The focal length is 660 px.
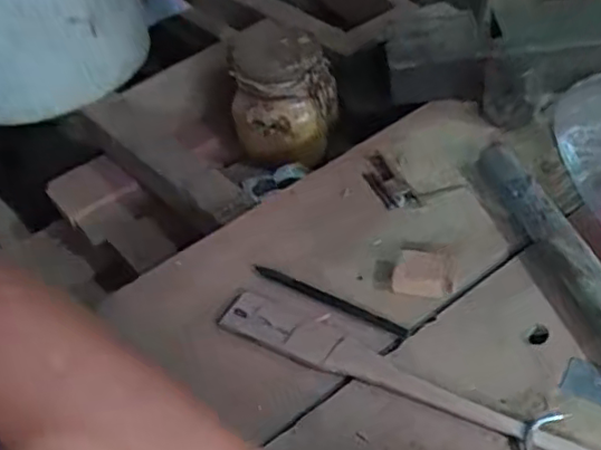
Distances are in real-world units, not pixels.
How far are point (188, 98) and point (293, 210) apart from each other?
1.078 ft

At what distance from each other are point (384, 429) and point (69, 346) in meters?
0.23

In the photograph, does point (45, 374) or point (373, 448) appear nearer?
point (45, 374)

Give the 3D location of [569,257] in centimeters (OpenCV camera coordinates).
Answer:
(19.9, 2.3, 47.2)

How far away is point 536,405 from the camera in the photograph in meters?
0.42

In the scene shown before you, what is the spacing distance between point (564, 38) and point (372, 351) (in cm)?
35.8

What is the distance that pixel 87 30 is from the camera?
0.80 m

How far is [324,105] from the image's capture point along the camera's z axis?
29.23 inches

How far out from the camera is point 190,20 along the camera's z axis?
1.28 meters

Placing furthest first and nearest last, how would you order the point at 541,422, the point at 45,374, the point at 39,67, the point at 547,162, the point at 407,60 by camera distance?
the point at 39,67 > the point at 407,60 > the point at 547,162 > the point at 541,422 > the point at 45,374

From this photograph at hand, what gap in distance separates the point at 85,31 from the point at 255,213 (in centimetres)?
35.1

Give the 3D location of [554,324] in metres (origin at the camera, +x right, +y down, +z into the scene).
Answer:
(0.186, 0.072, 0.462)

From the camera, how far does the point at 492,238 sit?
0.53 meters

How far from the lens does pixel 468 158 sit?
0.59 meters

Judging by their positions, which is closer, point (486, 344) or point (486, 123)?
point (486, 344)

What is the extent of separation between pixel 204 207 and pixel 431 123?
0.24m

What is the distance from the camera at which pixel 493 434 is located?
41.1cm

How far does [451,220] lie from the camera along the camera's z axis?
1.804 ft

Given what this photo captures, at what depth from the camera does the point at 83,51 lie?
2.669ft

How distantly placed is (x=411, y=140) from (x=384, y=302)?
20.1 cm

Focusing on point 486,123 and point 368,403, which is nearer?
point 368,403

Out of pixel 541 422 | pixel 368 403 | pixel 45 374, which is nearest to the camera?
pixel 45 374

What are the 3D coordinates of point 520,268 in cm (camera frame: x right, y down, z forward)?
(17.3, 3.4, 50.4)
